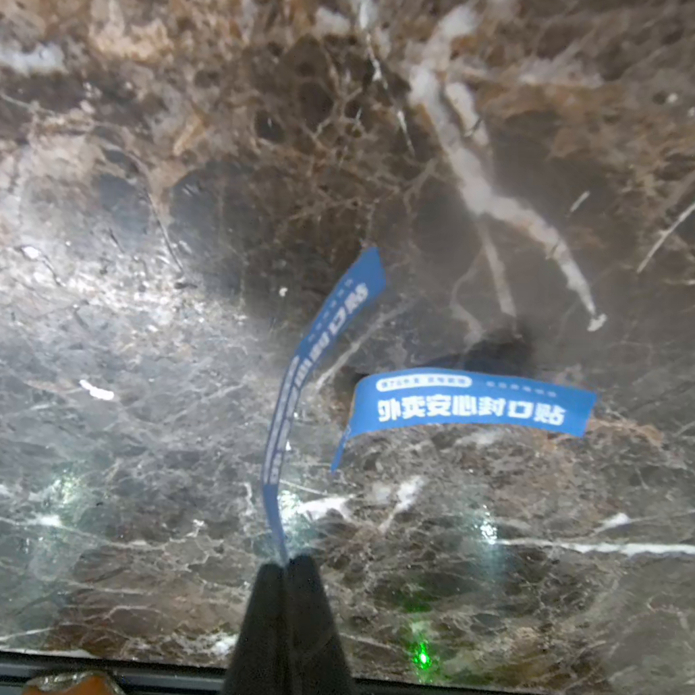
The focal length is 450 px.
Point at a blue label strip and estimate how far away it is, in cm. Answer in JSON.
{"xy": [417, 397], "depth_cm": 13.3}
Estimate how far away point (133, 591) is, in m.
0.178
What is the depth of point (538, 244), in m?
0.111
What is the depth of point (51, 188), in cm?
10.4
